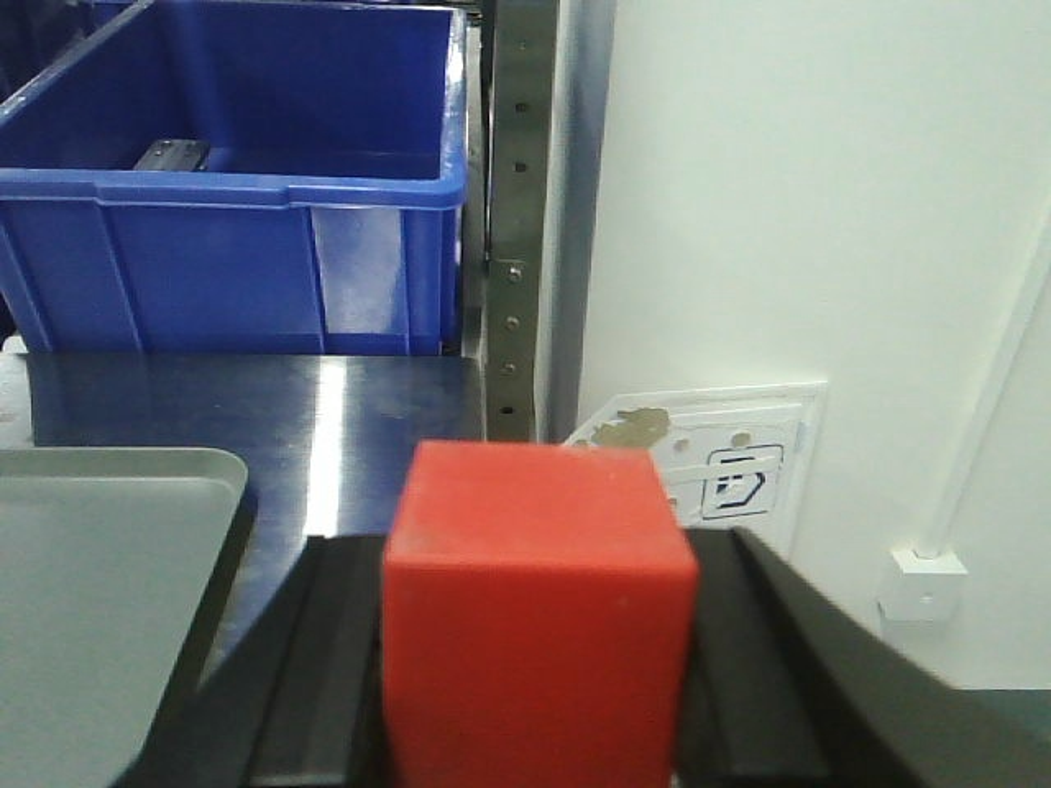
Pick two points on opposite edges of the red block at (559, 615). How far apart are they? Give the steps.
Real size ≈ 3.3 cm
Edges: (383, 615), (690, 615)
Size in pixels = 690 - 383 = 307 px
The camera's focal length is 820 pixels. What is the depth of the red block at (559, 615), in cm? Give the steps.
Distance = focal length · real size / size in pixels = 820 · 3.3 / 307 = 8.8 cm
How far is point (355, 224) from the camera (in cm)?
56.5
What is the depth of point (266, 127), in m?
0.964
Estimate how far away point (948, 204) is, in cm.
81.9
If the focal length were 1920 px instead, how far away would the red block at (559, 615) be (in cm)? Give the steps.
Distance = focal length · real size / size in pixels = 1920 · 3.3 / 307 = 20.6 cm
